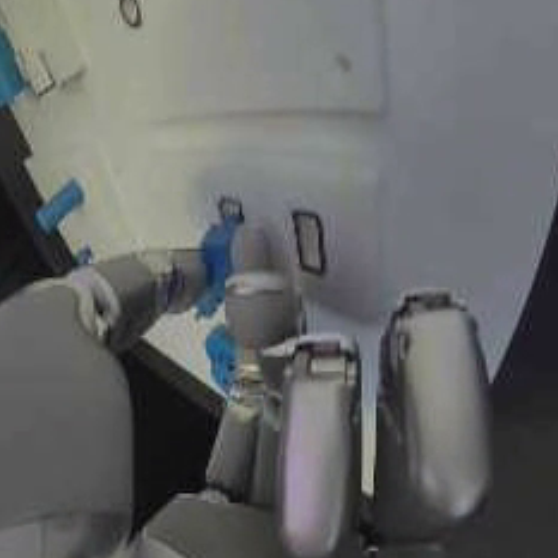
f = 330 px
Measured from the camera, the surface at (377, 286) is twelve centimetres away.
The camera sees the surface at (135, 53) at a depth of eleven centimetres.
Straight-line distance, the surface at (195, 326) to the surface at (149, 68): seventeen centimetres.
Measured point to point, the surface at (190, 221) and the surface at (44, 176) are twenty centimetres apart.
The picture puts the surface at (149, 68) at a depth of twelve centimetres.
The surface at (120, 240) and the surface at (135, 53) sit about fourteen centimetres from each other.
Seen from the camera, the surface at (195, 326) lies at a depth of twenty-five centimetres.
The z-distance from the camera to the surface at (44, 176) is twenty-five centimetres.
